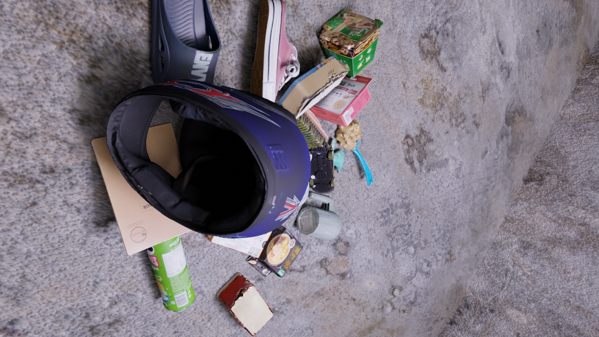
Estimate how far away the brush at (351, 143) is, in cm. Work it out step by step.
Edge pixels: (352, 120), (367, 185)
True size across the view ≈ 19.0 cm
Apparent size = √((367 - 352)² + (185 - 120)²) = 67 px
Focal length ≈ 430 px
Depth = focal length × true size / apparent size = 430 × 19.0 / 67 = 121.9 cm
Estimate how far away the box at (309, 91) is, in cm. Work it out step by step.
Edge pixels: (284, 108), (342, 62)
True size across the view ≈ 16.3 cm
Apparent size = √((342 - 284)² + (108 - 62)²) = 74 px
Depth = focal length × true size / apparent size = 430 × 16.3 / 74 = 94.7 cm
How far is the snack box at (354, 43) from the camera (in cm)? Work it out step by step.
Edge pixels: (368, 17), (348, 76)
True size across the view ≈ 14.7 cm
Apparent size = √((368 - 348)² + (76 - 17)²) = 62 px
Depth = focal length × true size / apparent size = 430 × 14.7 / 62 = 102.0 cm
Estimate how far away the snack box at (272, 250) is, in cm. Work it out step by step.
Edge pixels: (294, 236), (260, 273)
True size across the view ≈ 13.2 cm
Apparent size = √((294 - 260)² + (273 - 236)²) = 50 px
Depth = focal length × true size / apparent size = 430 × 13.2 / 50 = 113.5 cm
